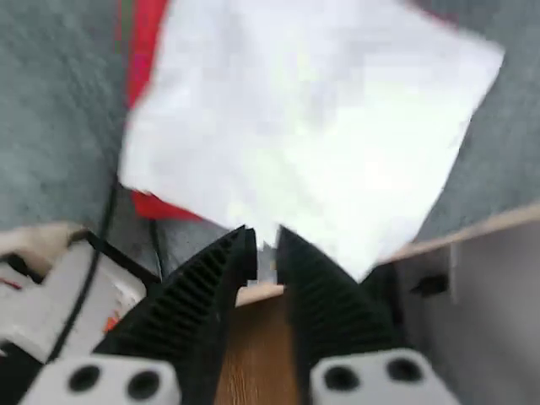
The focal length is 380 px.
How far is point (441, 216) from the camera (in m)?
0.28
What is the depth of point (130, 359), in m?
0.08
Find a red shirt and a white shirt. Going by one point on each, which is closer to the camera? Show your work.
Red shirt: at (141, 34), depth: about 20.6 cm
White shirt: at (312, 127), depth: about 23.4 cm
Depths: 20.6 < 23.4
Closer: red shirt
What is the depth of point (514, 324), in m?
0.68
